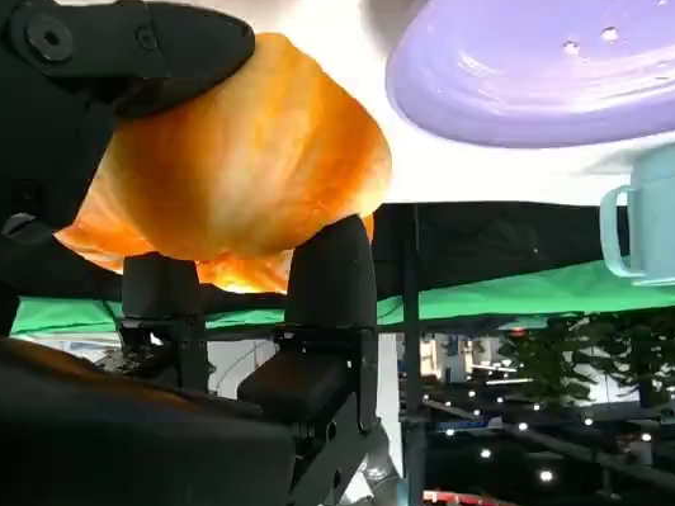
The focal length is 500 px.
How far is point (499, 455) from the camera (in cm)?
553.7
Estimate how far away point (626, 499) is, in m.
4.881
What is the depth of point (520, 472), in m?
5.466
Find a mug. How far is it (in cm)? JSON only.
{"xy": [664, 192], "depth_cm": 34.3}
